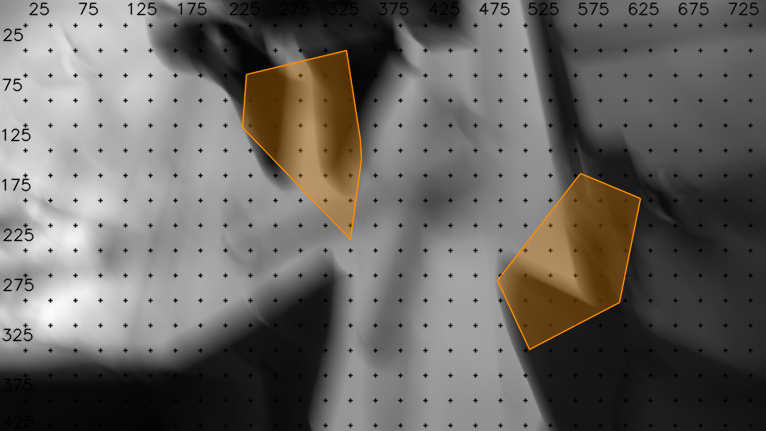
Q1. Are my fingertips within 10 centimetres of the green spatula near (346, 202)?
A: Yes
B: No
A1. B: No

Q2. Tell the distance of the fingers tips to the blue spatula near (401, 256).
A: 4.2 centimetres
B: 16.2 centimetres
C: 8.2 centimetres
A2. B: 16.2 centimetres

